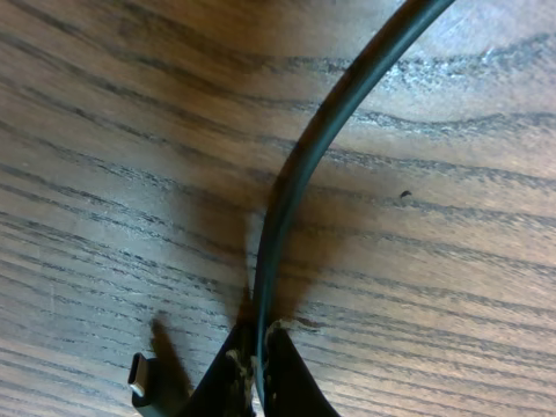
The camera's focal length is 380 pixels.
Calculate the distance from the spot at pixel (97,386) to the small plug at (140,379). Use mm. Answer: ~23 mm
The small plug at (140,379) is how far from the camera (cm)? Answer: Close to 9.2 cm.
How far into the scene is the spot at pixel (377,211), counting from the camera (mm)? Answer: Its depth is about 78 mm.
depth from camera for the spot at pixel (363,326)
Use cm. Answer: 9.5 cm or so.
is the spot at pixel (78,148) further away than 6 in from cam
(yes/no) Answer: no
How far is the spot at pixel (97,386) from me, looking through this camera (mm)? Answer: 105 mm, roughly.
